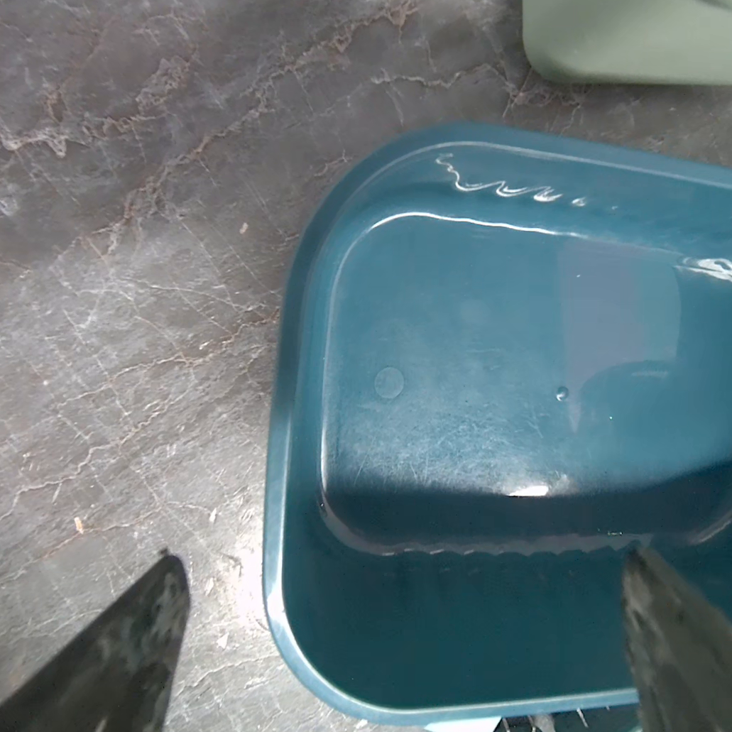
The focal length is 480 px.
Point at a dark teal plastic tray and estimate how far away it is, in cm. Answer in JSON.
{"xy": [603, 350], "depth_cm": 21.2}
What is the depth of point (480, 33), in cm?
18.2
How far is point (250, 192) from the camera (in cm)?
17.3
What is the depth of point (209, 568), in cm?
19.0
